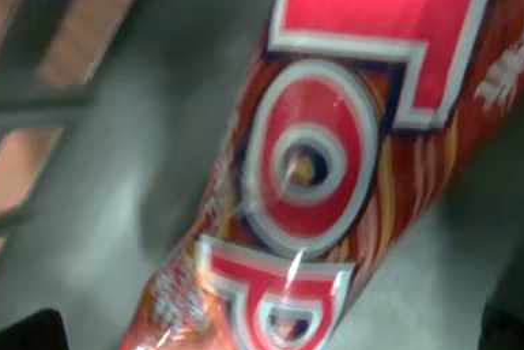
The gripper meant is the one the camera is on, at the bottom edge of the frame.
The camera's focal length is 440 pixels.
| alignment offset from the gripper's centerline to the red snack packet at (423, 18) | 2.4 cm right, then 6.4 cm up. |
